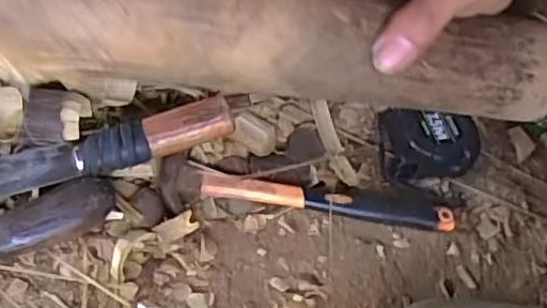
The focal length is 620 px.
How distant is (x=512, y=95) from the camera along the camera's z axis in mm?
382

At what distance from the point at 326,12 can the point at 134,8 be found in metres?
0.101

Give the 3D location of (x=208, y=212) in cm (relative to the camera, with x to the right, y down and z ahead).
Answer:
(-6.0, 5.3, 57.1)

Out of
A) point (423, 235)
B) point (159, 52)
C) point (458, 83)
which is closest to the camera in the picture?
point (159, 52)

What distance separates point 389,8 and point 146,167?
0.289 m

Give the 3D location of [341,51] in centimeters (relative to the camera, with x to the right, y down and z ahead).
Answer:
(3.3, -5.2, 31.7)

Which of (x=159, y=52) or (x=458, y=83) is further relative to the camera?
(x=458, y=83)

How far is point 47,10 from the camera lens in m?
0.250

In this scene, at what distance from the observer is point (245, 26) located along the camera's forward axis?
29.4cm

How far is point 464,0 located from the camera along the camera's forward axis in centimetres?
32.4

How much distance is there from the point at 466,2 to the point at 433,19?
0.019m

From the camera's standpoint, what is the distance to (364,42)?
0.323 metres

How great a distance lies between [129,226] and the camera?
53.3 centimetres

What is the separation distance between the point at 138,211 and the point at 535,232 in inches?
14.28

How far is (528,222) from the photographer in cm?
61.4

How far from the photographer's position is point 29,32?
0.827 ft

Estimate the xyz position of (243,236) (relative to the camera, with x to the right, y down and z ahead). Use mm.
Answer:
(-29, 74, 561)

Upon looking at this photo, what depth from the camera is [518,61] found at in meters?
0.373

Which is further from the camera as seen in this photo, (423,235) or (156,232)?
(423,235)

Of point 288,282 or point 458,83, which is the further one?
point 288,282

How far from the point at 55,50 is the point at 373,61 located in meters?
0.160

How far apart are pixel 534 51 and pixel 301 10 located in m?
0.151

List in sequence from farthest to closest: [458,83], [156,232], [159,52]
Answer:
[156,232] → [458,83] → [159,52]
